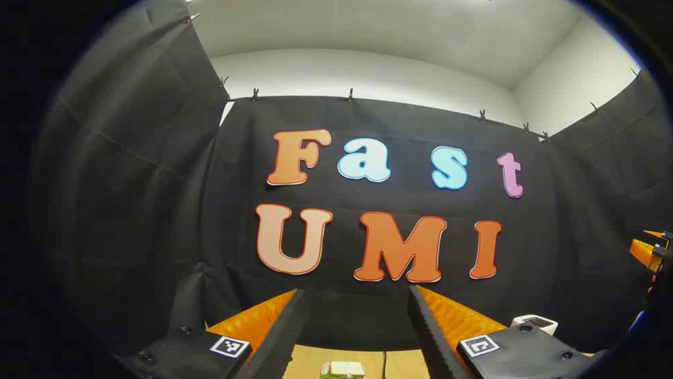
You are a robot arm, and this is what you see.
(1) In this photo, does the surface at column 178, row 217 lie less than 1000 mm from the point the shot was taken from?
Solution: yes
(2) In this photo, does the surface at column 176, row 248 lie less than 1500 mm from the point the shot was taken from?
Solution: yes
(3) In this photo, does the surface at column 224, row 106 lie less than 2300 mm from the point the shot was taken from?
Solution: yes
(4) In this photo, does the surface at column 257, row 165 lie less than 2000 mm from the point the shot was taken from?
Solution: yes
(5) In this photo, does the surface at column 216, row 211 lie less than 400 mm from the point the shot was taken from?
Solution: no
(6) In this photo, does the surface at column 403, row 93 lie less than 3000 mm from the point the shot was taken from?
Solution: yes
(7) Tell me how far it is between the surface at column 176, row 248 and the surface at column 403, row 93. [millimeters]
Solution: In the real scene, the surface at column 176, row 248 and the surface at column 403, row 93 are separated by 1851 mm, point to point.
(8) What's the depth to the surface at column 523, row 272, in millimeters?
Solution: The surface at column 523, row 272 is at a depth of 628 mm.
